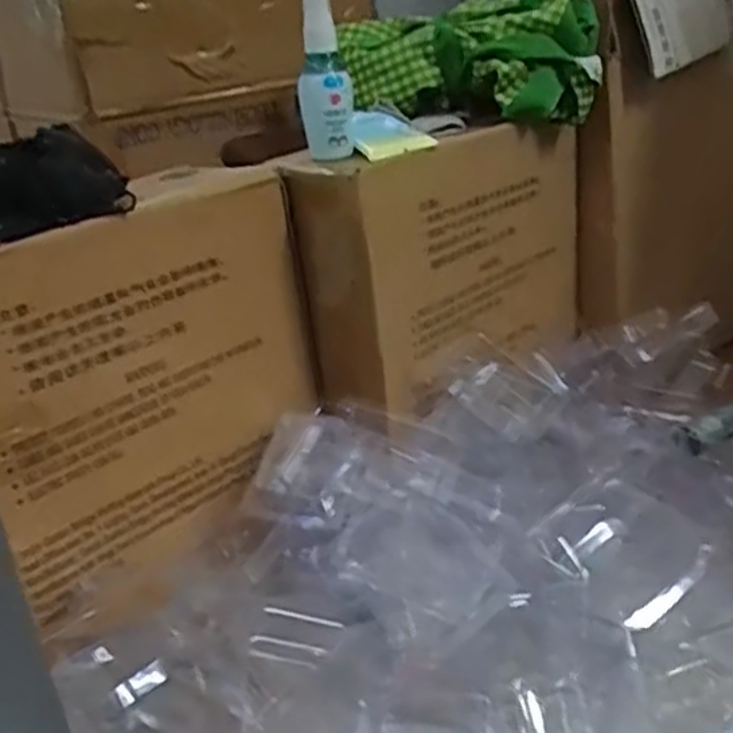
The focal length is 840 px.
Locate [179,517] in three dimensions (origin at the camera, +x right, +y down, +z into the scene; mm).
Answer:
(-133, 107, 598)

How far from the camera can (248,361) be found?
615 millimetres

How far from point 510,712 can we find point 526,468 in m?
0.22

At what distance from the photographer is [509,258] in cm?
72.2

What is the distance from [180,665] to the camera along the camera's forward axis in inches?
20.47

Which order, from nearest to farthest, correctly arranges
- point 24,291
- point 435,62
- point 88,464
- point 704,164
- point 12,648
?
point 12,648
point 24,291
point 88,464
point 435,62
point 704,164

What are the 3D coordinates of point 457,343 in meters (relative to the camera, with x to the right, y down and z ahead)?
(0.076, -0.019, 0.702)

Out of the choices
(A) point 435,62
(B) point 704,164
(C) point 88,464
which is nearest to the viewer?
(C) point 88,464

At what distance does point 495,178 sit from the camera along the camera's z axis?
0.69 metres

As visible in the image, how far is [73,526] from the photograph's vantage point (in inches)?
21.17

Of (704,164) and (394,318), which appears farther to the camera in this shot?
(704,164)

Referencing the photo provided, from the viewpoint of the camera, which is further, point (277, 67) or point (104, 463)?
point (277, 67)

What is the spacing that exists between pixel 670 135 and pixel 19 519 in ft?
2.09

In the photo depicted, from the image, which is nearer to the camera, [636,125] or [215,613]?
[215,613]

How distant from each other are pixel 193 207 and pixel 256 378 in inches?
5.30

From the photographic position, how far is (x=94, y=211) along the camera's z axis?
0.51m

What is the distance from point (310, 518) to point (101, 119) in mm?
397

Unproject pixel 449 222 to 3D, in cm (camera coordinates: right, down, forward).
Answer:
(6.5, -11.3, 65.6)

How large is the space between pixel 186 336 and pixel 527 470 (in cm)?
27.9

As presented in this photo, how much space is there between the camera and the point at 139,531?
0.57 meters

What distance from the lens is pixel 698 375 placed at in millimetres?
683

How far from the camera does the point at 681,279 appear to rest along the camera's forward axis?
0.83 metres

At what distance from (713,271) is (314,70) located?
1.582ft
